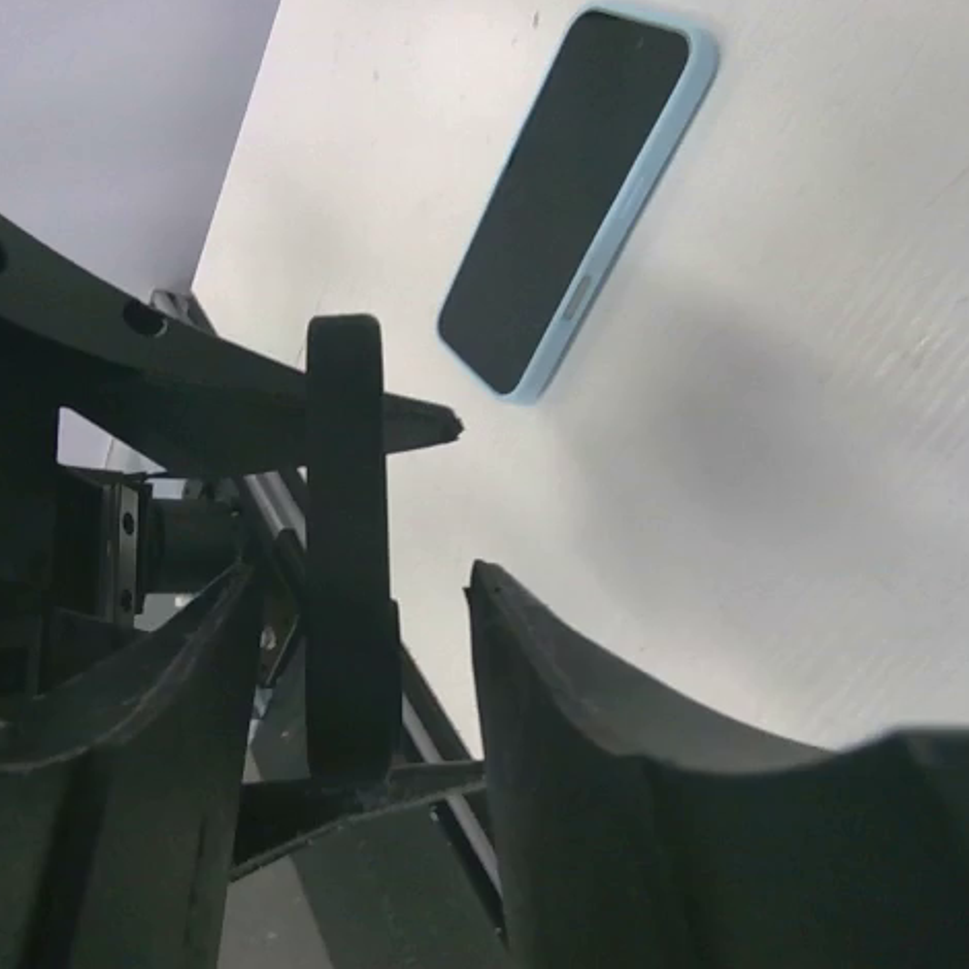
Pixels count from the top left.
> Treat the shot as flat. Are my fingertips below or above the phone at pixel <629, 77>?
below
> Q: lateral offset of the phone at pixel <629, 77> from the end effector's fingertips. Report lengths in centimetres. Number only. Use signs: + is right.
9.4
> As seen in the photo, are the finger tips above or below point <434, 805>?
above
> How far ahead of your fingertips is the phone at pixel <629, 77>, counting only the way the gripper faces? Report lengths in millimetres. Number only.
217
